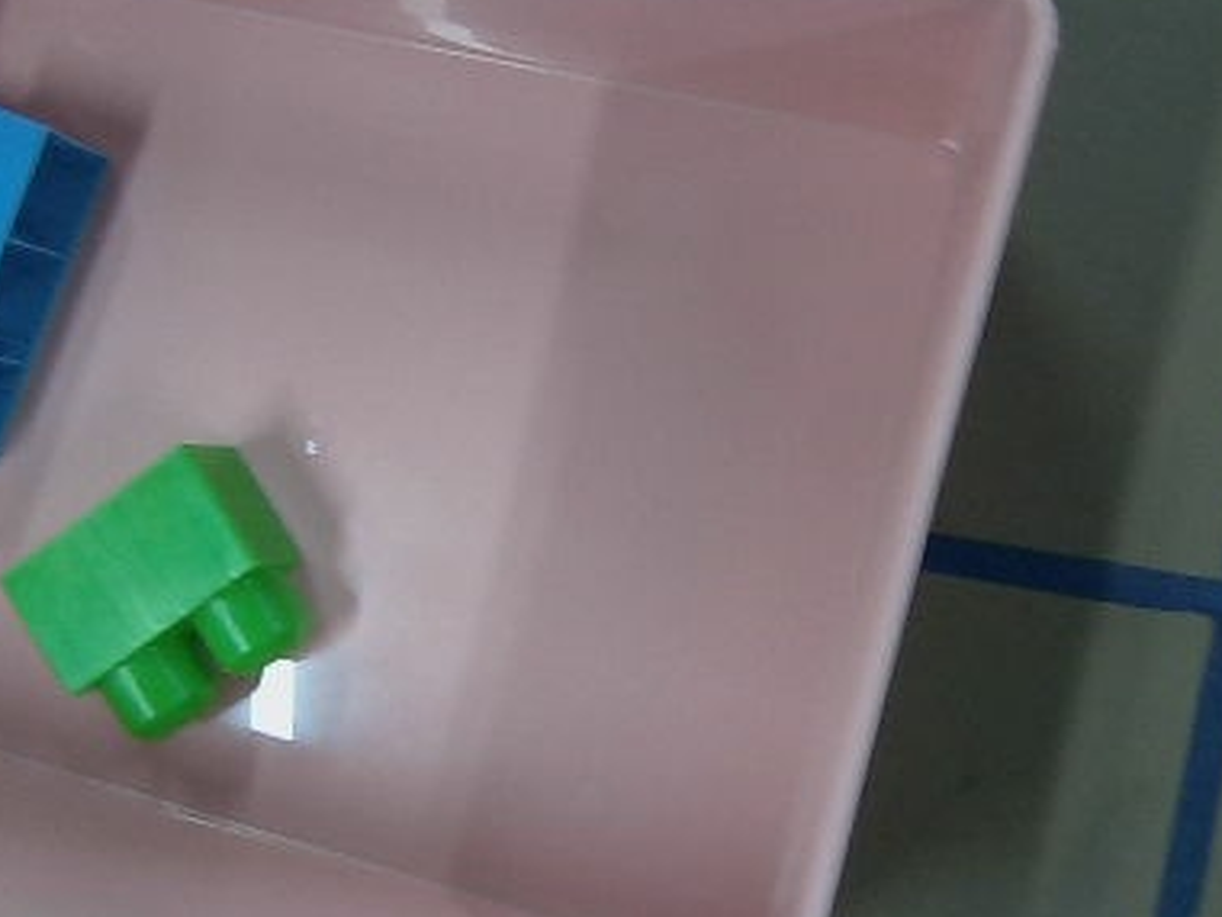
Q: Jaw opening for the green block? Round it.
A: 0.07m
